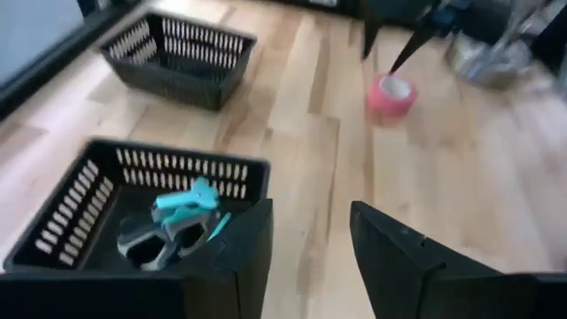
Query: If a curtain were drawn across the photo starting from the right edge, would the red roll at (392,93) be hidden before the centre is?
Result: yes
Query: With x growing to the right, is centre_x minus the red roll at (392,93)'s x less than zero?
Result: yes
